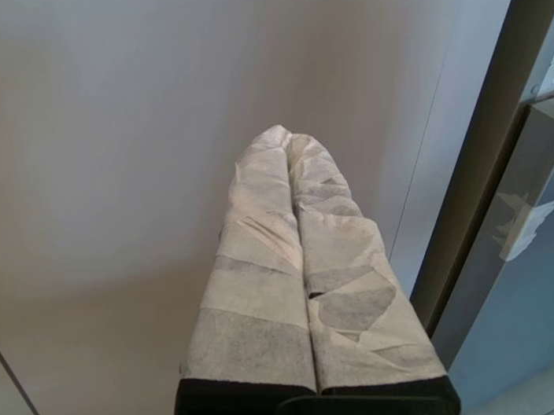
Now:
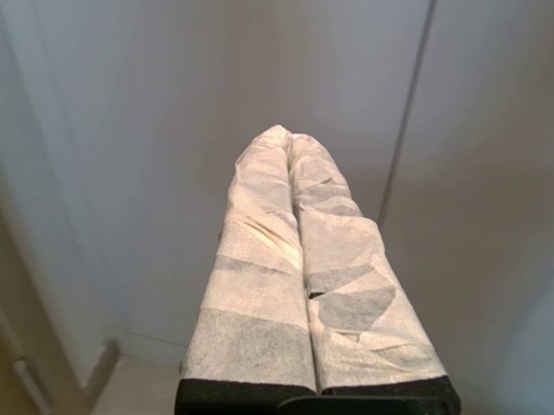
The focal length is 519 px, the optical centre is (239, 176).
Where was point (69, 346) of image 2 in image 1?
out of view
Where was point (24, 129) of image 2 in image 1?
out of view
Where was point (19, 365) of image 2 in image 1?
out of view
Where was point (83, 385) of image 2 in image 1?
out of view
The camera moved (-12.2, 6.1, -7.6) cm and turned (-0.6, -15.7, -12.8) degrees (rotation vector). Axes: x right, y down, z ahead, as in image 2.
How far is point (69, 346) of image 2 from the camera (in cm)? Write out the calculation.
In image 1: out of view, so can't triangulate
Depth ≈ 94.3 cm
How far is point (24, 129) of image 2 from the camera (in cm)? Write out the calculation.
In image 1: out of view, so can't triangulate
Depth ≈ 70.2 cm
